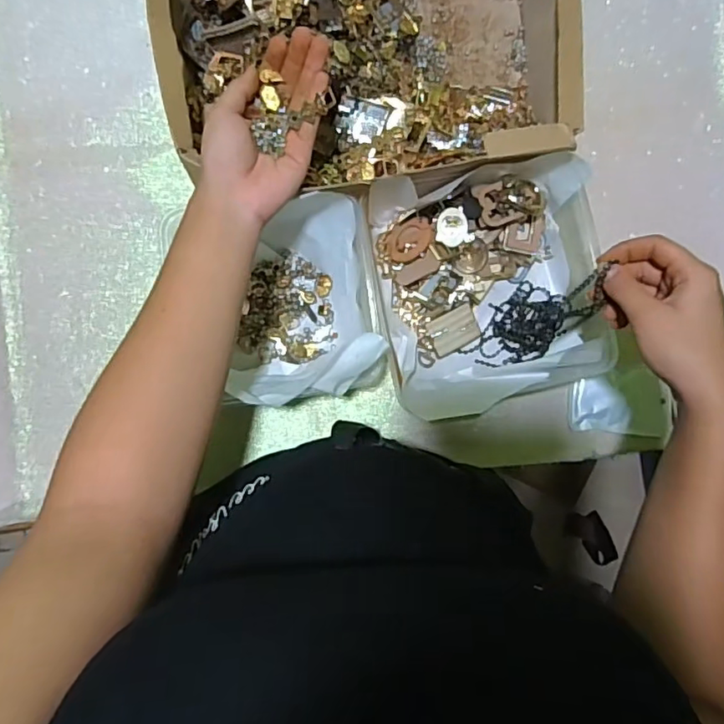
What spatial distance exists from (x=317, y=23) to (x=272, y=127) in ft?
0.490

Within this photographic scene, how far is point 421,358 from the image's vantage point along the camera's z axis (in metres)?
0.526

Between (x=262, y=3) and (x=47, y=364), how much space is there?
0.364 metres

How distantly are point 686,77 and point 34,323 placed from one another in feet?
2.204

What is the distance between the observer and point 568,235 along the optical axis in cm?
51.1

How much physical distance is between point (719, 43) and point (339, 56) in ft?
1.305

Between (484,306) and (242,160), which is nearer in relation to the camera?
(242,160)

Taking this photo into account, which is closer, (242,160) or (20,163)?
(242,160)

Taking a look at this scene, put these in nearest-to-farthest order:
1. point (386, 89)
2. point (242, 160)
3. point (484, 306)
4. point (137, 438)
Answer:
1. point (137, 438)
2. point (242, 160)
3. point (386, 89)
4. point (484, 306)

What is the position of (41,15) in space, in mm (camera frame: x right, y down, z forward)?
(-292, -321, 509)

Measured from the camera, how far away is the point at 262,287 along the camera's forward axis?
51.0 centimetres

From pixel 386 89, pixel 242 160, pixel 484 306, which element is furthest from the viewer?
pixel 484 306

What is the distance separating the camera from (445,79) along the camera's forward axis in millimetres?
518

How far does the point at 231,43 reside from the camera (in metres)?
0.491

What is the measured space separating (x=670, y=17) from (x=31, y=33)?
0.622 m

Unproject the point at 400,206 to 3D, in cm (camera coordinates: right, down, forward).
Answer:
(3.7, -14.6, 50.3)

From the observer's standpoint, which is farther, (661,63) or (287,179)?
(661,63)

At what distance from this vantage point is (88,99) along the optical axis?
1.676ft

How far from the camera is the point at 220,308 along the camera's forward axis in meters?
0.364

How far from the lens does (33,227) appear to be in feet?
1.669

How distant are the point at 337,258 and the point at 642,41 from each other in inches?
15.39

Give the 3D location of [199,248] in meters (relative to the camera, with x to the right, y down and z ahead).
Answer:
(-0.103, -0.076, 0.363)

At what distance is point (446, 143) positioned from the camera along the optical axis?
0.482 metres
